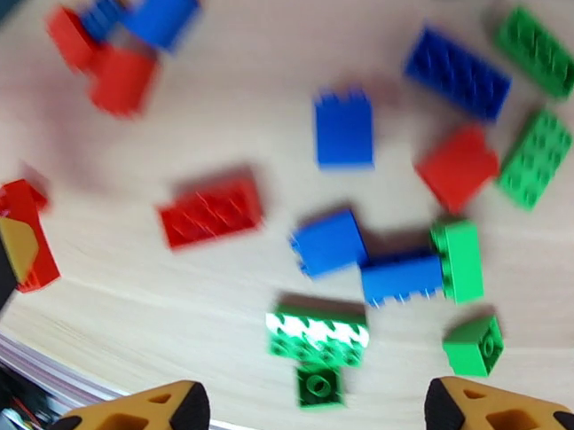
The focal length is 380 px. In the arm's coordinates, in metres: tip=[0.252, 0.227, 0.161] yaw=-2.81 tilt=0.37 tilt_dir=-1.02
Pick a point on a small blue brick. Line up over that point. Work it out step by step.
Small blue brick: at (342, 118)
Going straight down, the gripper lands at: (334, 269)
Offset right in the image ≈ 0.006 m
Offset up in the image ≈ 0.087 m
Image right, in the arm's axes = (cos(yaw), sin(yaw)) = (cos(-2.81), sin(-2.81)) = (-0.946, -0.326)
Image up, in the arm's axes = (-sin(yaw), cos(yaw)) = (0.326, -0.946)
Move = offset right * image right + offset up * image up = 0.006 * (-0.946, -0.326) + 0.087 * (0.326, -0.946) = (0.023, -0.084) m
Goal = tip + move = (0.252, 0.227) + (0.023, -0.084) = (0.275, 0.143) m
Distance to move = sqrt(0.023^2 + (-0.084)^2) = 0.087 m
Lined up already (within 0.02 m)? 0.087 >= 0.02, so no
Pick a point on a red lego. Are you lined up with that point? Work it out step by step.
Red lego: at (463, 163)
Going straight down, the gripper lands at: (334, 269)
Offset right in the image ≈ 0.073 m
Offset up in the image ≈ 0.064 m
Image right, in the arm's axes = (cos(yaw), sin(yaw)) = (cos(-2.81), sin(-2.81)) = (-0.946, -0.326)
Image up, in the arm's axes = (-sin(yaw), cos(yaw)) = (0.326, -0.946)
Move = offset right * image right + offset up * image up = 0.073 * (-0.946, -0.326) + 0.064 * (0.326, -0.946) = (-0.048, -0.084) m
Goal = tip + move = (0.252, 0.227) + (-0.048, -0.084) = (0.204, 0.143) m
Distance to move = sqrt((-0.048)^2 + (-0.084)^2) = 0.097 m
Lined up (within 0.02 m)? 0.097 >= 0.02, so no
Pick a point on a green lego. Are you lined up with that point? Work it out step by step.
Green lego: at (530, 167)
Going straight down, the gripper lands at: (334, 269)
Offset right in the image ≈ 0.124 m
Offset up in the image ≈ 0.064 m
Image right, in the arm's axes = (cos(yaw), sin(yaw)) = (cos(-2.81), sin(-2.81)) = (-0.946, -0.326)
Image up, in the arm's axes = (-sin(yaw), cos(yaw)) = (0.326, -0.946)
Move = offset right * image right + offset up * image up = 0.124 * (-0.946, -0.326) + 0.064 * (0.326, -0.946) = (-0.096, -0.101) m
Goal = tip + move = (0.252, 0.227) + (-0.096, -0.101) = (0.156, 0.126) m
Distance to move = sqrt((-0.096)^2 + (-0.101)^2) = 0.139 m
Lined up (within 0.02 m)? 0.139 >= 0.02, so no
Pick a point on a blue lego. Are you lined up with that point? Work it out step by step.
Blue lego: at (468, 81)
Going straight down, the gripper lands at: (334, 269)
Offset right in the image ≈ 0.081 m
Offset up in the image ≈ 0.114 m
Image right, in the arm's axes = (cos(yaw), sin(yaw)) = (cos(-2.81), sin(-2.81)) = (-0.946, -0.326)
Image up, in the arm's axes = (-sin(yaw), cos(yaw)) = (0.326, -0.946)
Move = offset right * image right + offset up * image up = 0.081 * (-0.946, -0.326) + 0.114 * (0.326, -0.946) = (-0.039, -0.134) m
Goal = tip + move = (0.252, 0.227) + (-0.039, -0.134) = (0.213, 0.093) m
Distance to move = sqrt((-0.039)^2 + (-0.134)^2) = 0.140 m
Lined up (within 0.02 m)? 0.140 >= 0.02, so no
